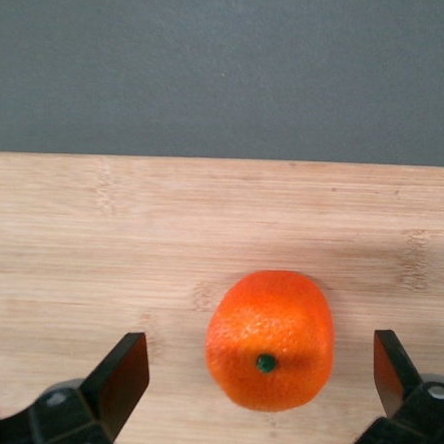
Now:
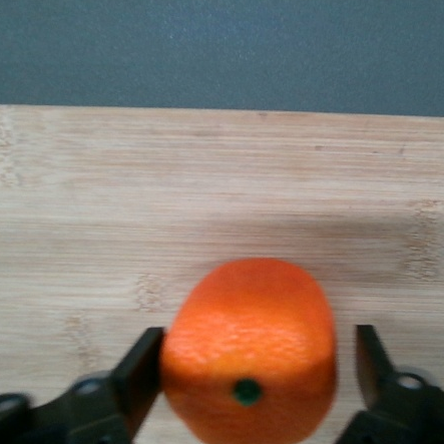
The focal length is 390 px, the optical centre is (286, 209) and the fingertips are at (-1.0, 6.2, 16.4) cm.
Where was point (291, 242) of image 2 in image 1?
[312, 259]
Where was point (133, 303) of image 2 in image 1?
[191, 304]
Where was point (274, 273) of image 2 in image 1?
[287, 280]
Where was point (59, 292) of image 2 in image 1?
[136, 294]
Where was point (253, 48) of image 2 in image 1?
[285, 113]
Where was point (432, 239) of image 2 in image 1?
[421, 259]
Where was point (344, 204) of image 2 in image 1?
[353, 232]
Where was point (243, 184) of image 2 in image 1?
[277, 216]
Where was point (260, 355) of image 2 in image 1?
[276, 337]
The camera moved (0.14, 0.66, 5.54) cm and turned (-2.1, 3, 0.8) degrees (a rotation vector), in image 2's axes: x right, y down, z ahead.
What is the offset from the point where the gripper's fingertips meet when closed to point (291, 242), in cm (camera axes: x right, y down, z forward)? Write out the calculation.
In image 1: (312, 259)
Lens distortion: small
Without the rotation = (312, 259) rotated by (2.1, -3, -0.8) degrees = (292, 244)
Parallax in y = 244 − 242 = 2 px, too small to triangulate
Estimated depth ≈ 17.1 cm
Right of the camera = (x − centre x) × depth ÷ focal length = (291 − 286) × 17.1 ÷ 390 = 0.2 cm
Down from the camera = (y − centre y) × depth ÷ focal length = (242 − 209) × 17.1 ÷ 390 = 1.4 cm
From the fingertips = (right, down, depth) − fingertips = (0.2, 1.4, 17.1) − (-1.0, 6.2, 16.4) = (1.2, -4.8, 0.7) cm
Between the fingers? no
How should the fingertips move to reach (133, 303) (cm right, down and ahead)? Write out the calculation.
In image 1: (191, 304)
Lens distortion: small
Without the rotation = (191, 304) rotated by (2.1, -3, -0.8) degrees = (171, 292)
Parallax in x = 171 − 133 = 38 px
Pixels from centre = 171 − 286 = -115 px
Depth = (focal length × move right − pixels from centre × move ahead) ÷ parallax = (390 × 0.14 − (-115) × 5.54) ÷ 38 = (54.6 − (-637.1)) ÷ 38 = 691.7 ÷ 38 = 18.2 cm
Right of the camera = (x − centre x) × depth ÷ focal length = (133 − 286) × 18.2 ÷ 390 = -7.1 cm
Down from the camera = (y − centre y) × depth ÷ focal length = (303 − 209) × 18.2 ÷ 390 = 4.4 cm
From the fingertips = (right, down, depth) − fingertips = (-7.1, 4.4, 18.2) − (-1.0, 6.2, 16.4) = (-6.1, -1.8, 1.8) cm
Between the fingers? no
